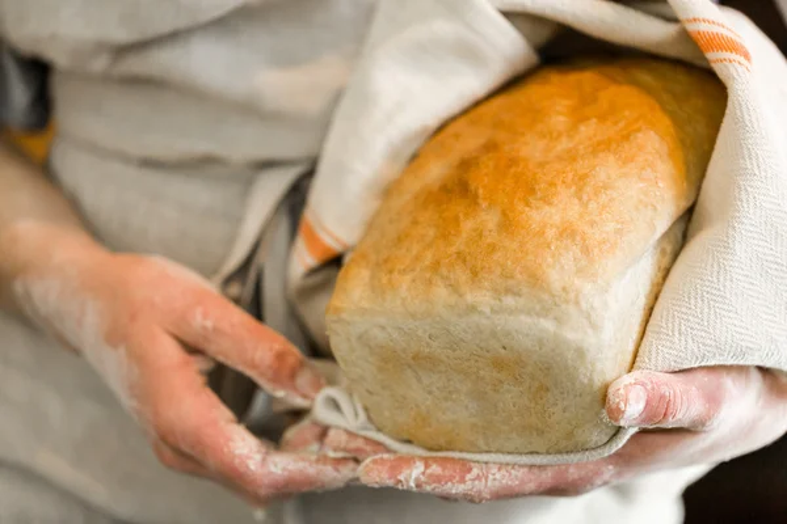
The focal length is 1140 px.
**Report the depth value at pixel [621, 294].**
44.2 centimeters

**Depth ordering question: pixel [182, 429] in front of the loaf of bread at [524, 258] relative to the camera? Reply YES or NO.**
NO

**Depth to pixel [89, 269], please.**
60.0 centimeters

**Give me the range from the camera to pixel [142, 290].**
57.2 centimeters

